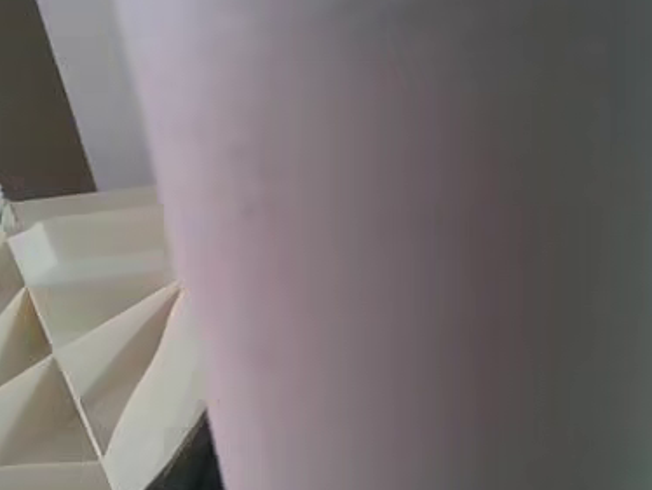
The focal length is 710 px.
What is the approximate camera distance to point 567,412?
0.165ft

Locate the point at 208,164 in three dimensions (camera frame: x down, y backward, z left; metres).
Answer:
(-0.006, -0.053, 0.008)

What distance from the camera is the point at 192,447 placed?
0.072m

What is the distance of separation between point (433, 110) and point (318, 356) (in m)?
0.020

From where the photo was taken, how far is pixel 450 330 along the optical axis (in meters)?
0.049

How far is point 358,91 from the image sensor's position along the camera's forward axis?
0.046m

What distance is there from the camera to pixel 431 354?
0.050 meters

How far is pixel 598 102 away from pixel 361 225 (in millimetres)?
17

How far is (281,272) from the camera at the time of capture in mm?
52

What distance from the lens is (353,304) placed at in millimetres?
50

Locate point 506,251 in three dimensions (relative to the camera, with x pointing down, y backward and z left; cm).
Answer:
(0.0, -4.7, -1.2)

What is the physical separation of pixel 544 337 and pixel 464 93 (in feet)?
0.058

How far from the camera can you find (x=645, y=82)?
43mm

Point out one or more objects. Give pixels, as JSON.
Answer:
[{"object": "ribbed underside", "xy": [23, 377]}]
